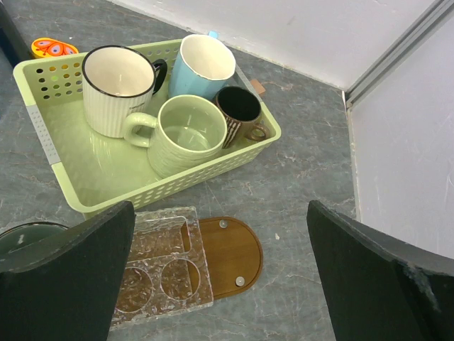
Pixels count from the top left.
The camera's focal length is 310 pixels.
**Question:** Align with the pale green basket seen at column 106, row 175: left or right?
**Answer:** left

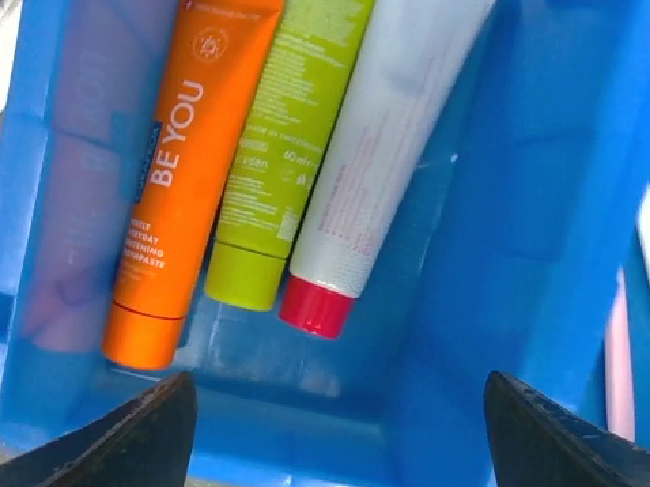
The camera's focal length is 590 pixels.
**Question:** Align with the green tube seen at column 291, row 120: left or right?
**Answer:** left

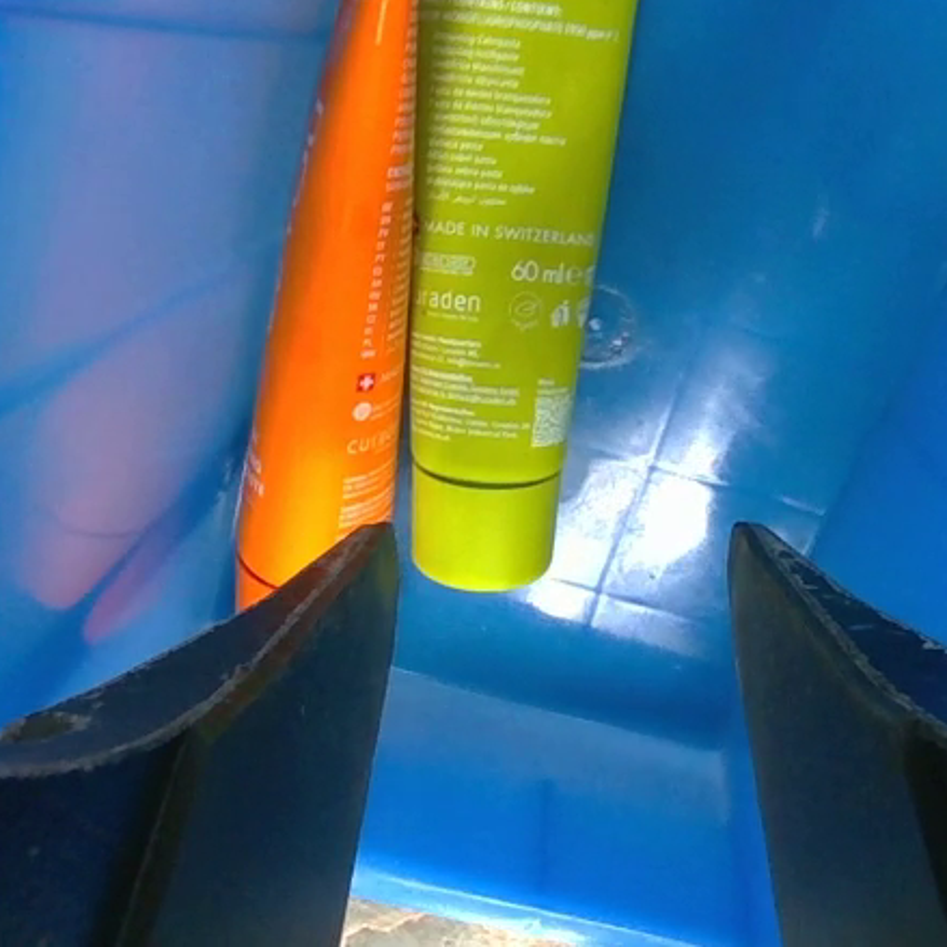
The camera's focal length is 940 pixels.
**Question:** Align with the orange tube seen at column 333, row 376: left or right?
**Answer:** left

